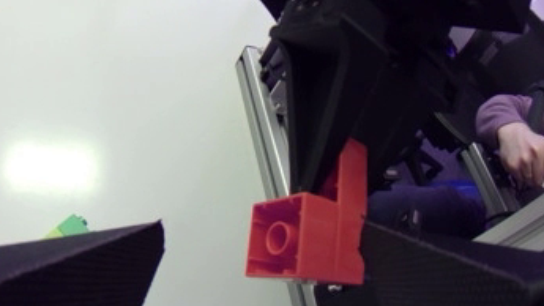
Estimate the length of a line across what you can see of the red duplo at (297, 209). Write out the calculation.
True span ≈ 4.8 cm
Edge pixels: (252, 207), (364, 212)
Span in pixels = sqrt((364 - 252)^2 + (212 - 207)^2) = 112 px
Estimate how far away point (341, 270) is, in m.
0.131
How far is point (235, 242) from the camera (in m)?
0.337
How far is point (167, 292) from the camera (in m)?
0.278
